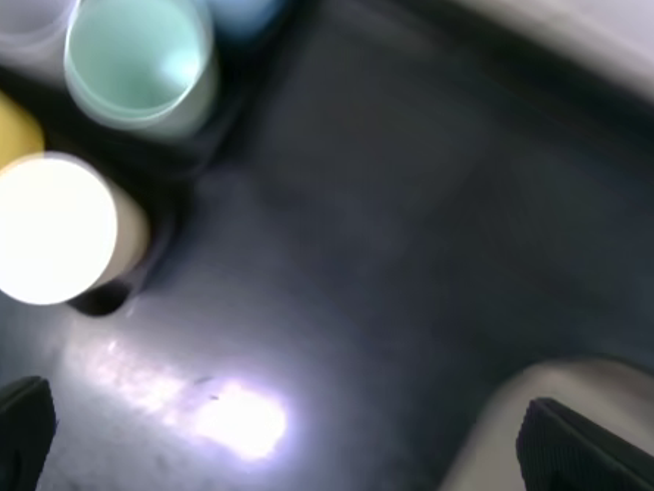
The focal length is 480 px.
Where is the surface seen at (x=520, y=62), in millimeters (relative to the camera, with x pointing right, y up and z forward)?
(136, 129, 352)

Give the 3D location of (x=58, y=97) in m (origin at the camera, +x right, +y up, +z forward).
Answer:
(-0.198, 0.109, 0.337)

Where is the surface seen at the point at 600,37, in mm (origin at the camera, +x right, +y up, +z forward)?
(169, 129, 313)

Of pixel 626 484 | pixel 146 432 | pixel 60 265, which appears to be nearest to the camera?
pixel 626 484

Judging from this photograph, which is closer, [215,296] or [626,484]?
[626,484]

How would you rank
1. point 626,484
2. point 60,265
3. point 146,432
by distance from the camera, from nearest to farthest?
point 626,484, point 60,265, point 146,432

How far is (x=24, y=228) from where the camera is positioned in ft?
0.815

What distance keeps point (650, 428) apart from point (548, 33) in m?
0.282

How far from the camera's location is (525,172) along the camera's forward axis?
355 mm

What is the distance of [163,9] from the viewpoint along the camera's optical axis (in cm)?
27.3

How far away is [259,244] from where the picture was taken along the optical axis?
1.125 feet

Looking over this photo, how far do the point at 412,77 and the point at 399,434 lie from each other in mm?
255

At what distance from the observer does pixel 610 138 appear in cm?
35.9

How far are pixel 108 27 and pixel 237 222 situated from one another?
0.147 meters

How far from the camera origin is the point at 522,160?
0.355 meters

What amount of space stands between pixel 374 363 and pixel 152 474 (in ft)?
0.580

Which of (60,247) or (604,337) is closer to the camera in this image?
(60,247)

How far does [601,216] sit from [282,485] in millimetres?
295

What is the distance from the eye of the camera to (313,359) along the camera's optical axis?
34.2cm

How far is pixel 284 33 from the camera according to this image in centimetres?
34.8

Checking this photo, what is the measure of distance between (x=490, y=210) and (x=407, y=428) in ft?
0.540

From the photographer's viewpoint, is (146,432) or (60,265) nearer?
(60,265)

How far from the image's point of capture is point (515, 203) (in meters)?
0.354
